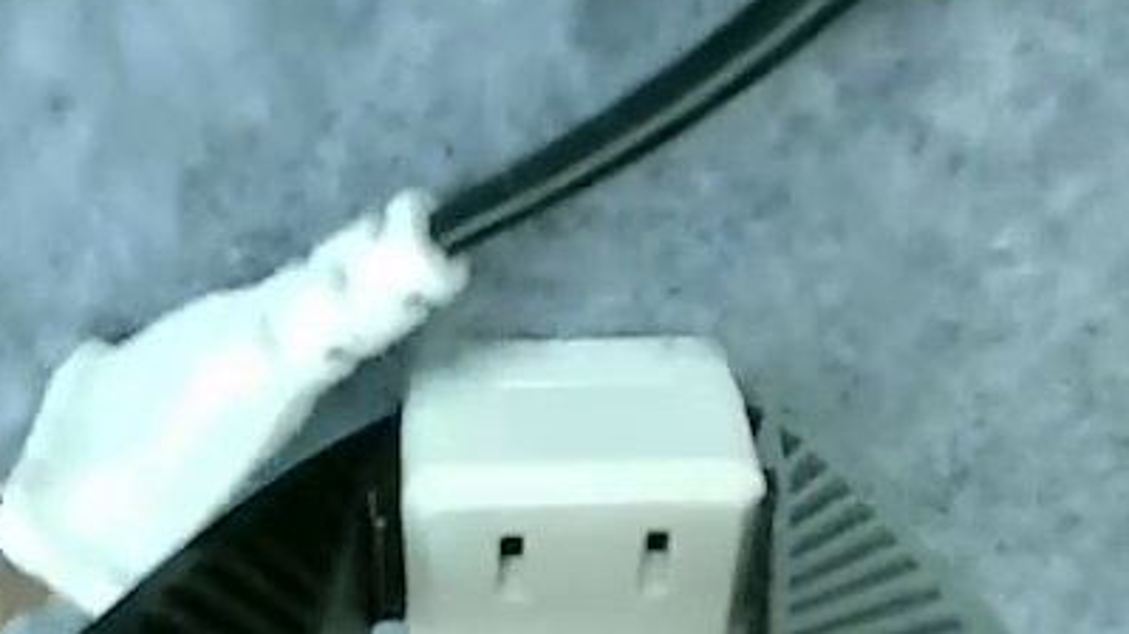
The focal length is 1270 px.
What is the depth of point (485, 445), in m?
0.110
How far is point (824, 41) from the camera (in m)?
0.105
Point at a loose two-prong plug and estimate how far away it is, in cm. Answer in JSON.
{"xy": [190, 431], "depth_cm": 11.3}
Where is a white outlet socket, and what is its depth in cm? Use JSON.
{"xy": [584, 573], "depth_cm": 11.2}
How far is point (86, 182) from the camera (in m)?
0.111
